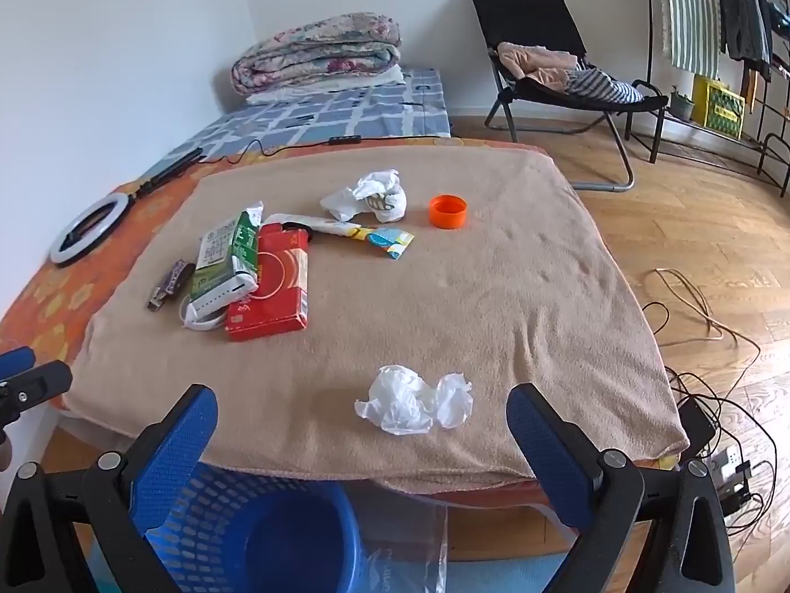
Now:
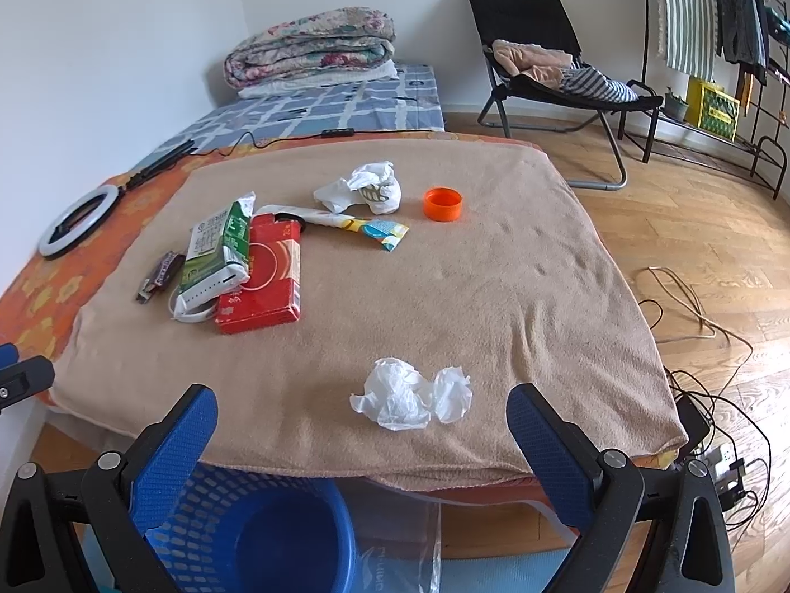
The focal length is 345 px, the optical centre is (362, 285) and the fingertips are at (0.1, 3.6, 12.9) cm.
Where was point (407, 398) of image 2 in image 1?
[410, 404]
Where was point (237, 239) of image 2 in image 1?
[245, 248]
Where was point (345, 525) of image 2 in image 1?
[350, 527]
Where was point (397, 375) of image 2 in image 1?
[401, 382]
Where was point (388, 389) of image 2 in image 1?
[391, 395]
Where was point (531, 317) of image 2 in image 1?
[534, 323]
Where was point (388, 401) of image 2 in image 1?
[391, 407]
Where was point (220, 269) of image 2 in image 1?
[229, 278]
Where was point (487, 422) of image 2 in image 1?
[488, 427]
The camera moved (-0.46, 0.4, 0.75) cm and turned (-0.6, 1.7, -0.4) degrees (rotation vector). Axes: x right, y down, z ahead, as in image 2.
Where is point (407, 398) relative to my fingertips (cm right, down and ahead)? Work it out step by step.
Same point in image 1: (410, 404)
Lens distortion: small
Without the rotation = (410, 404) rotated by (0.6, -1.7, 0.4) degrees = (399, 400)
Shift in x = 399 − 407 = -8 px, too small to triangulate
Depth ≈ 21.1 cm
Right of the camera ≈ 2.9 cm
Down from the camera ≈ 7.2 cm
Offset = (right, down, depth) − fingertips = (2.9, 7.2, 21.1) − (0.1, 3.6, 12.9) = (2.8, 3.6, 8.2) cm
Between the fingers? no
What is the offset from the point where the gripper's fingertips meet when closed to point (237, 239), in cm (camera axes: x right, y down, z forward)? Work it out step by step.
Same point in image 1: (245, 248)
Lens distortion: small
Without the rotation = (245, 248) rotated by (0.6, -1.7, 0.4) degrees = (234, 243)
Shift in y = 243 − 239 = 4 px, too small to triangulate
Depth ≈ 33.4 cm
Right of the camera ≈ -12.9 cm
Down from the camera ≈ -4.8 cm
Offset = (right, down, depth) − fingertips = (-12.9, -4.8, 33.4) − (0.1, 3.6, 12.9) = (-13.0, -8.4, 20.5) cm
Between the fingers? no
